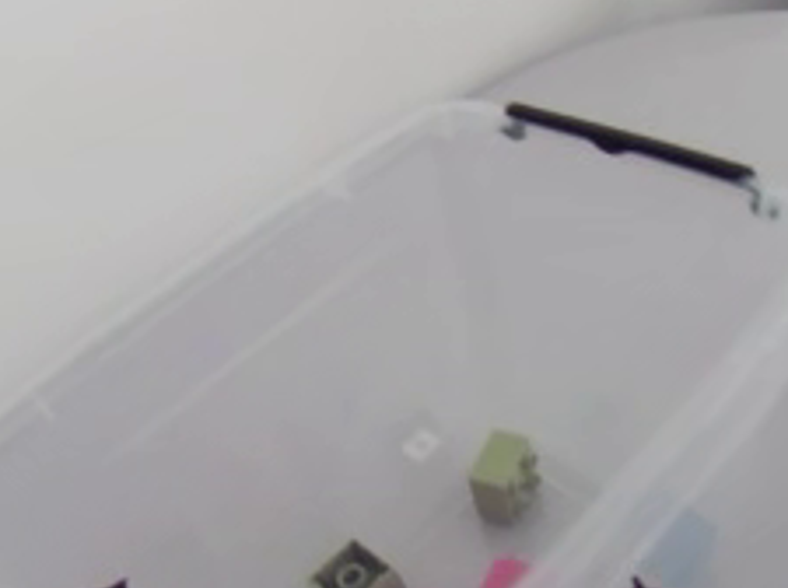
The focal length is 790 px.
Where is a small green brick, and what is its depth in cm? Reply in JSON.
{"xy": [506, 477], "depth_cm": 36.0}
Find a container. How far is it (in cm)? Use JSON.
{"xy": [562, 292], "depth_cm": 33.3}
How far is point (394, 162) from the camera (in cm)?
31.7
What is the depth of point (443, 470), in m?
0.40
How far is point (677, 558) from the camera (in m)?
0.34
